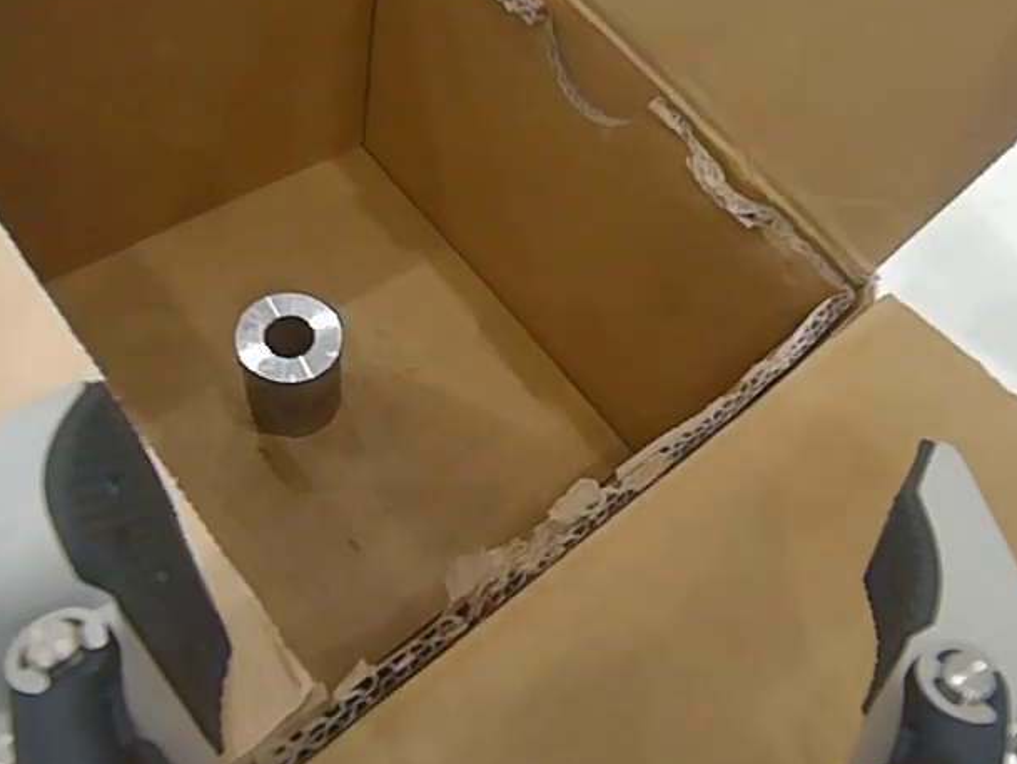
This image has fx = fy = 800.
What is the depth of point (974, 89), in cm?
20.6
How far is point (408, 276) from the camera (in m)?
0.377
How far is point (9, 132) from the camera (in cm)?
27.0
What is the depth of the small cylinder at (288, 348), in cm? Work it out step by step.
Real span ≈ 5.6 cm
Edge pixels: (285, 435), (290, 293)
Span in the image = √((290 − 285)² + (435 − 293)²) = 142 px
Distance from the camera = focal length × real span ÷ span in the image = 800 × 5.6 ÷ 142 = 31.5 cm
